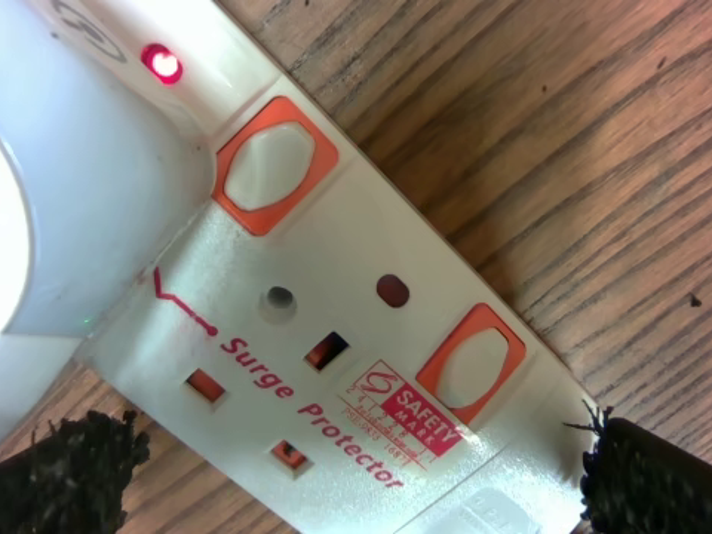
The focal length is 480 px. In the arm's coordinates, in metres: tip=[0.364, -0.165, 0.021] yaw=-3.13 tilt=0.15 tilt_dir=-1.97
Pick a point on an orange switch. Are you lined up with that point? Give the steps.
Orange switch: pixel (469, 368)
Where the gripper would land: (364, 439)
Gap right in the picture: about 0.021 m
Gap up in the picture: about 0.015 m
Picture right, in the arm's axes = (cos(yaw), sin(yaw)) = (cos(-3.13), sin(-3.13)) = (-1.000, -0.012)
Picture up, in the arm's axes = (-sin(yaw), cos(yaw)) = (0.012, -1.000)
Move = gap right * picture right + gap up * picture up = 0.021 * (-1.000, -0.012) + 0.015 * (0.012, -1.000) = (-0.021, -0.015) m
Goal = tip + move = (0.364, -0.165) + (-0.021, -0.015) = (0.343, -0.180) m
Length of the move = sqrt((-0.021)^2 + (-0.015)^2) = 0.026 m
Lined up (within 0.02 m)? 0.026 >= 0.02, so no
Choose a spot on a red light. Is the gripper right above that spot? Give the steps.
Red light: pixel (159, 60)
Where the gripper would land: (364, 439)
Gap right in the picture: about -0.032 m
Gap up in the picture: about 0.070 m
Picture right, in the arm's axes = (cos(yaw), sin(yaw)) = (cos(-3.13), sin(-3.13)) = (-1.000, -0.012)
Picture up, in the arm's axes = (-sin(yaw), cos(yaw)) = (0.012, -1.000)
Move = gap right * picture right + gap up * picture up = -0.032 * (-1.000, -0.012) + 0.070 * (0.012, -1.000) = (0.033, -0.070) m
Goal = tip + move = (0.364, -0.165) + (0.033, -0.070) = (0.397, -0.235) m
Length of the move = sqrt(0.033^2 + (-0.070)^2) = 0.077 m
Lined up (within 0.02 m)? 0.077 >= 0.02, so no
